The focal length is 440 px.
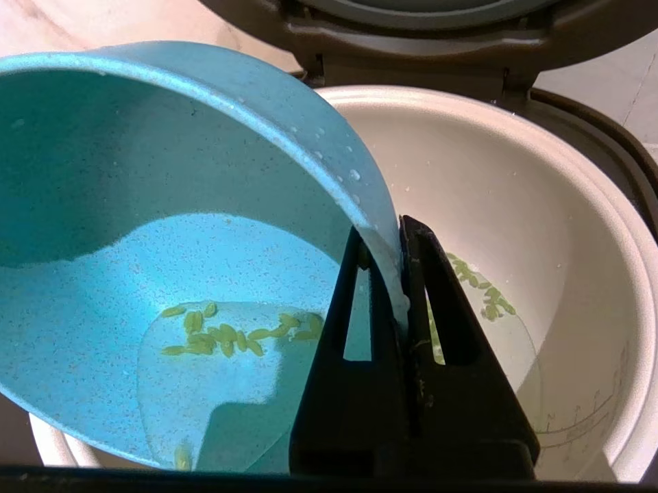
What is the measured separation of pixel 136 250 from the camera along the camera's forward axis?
138 mm

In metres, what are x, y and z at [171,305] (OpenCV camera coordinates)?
(-0.052, 0.019, 0.147)

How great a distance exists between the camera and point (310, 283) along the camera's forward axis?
0.490 feet

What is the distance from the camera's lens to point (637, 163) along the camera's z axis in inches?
8.07

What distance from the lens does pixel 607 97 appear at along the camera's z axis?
346mm

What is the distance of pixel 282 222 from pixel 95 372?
0.067 meters

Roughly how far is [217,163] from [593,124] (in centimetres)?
22.1

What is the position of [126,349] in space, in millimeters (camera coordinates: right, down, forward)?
(-61, 31, 135)

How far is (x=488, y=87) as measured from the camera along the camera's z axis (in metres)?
0.241

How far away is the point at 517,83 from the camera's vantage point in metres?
0.237

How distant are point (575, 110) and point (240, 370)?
0.235 metres

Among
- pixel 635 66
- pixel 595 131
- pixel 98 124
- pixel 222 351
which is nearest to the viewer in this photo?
pixel 98 124

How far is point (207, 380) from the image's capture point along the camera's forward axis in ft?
0.452

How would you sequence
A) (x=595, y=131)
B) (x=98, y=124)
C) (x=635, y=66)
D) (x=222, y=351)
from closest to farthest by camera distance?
(x=98, y=124) → (x=222, y=351) → (x=595, y=131) → (x=635, y=66)

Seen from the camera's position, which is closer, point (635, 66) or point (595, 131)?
point (595, 131)

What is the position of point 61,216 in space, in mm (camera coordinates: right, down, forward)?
(-70, -8, 118)

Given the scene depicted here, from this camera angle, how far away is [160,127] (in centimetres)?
11.6

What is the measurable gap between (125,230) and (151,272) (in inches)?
0.62

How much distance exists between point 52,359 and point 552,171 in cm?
20.4

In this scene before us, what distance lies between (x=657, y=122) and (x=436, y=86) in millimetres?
236

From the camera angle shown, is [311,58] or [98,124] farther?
[311,58]

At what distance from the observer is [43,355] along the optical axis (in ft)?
0.378

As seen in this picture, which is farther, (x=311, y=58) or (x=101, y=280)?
(x=311, y=58)
